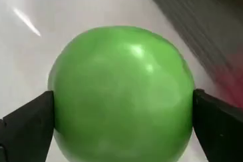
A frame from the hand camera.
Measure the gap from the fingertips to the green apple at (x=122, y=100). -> 0.9 inches
